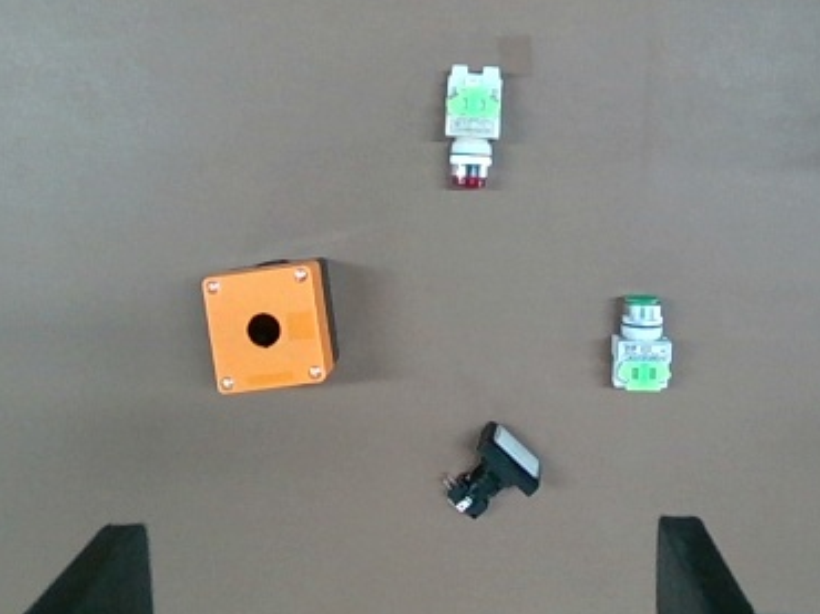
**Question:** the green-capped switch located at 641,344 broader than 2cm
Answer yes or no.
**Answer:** Yes

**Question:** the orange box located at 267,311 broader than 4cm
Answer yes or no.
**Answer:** Yes

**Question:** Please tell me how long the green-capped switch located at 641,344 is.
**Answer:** I'd say 6.5cm.

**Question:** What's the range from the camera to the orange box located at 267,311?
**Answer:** Approximately 55.5cm.

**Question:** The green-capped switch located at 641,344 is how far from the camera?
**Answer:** About 58.9cm.

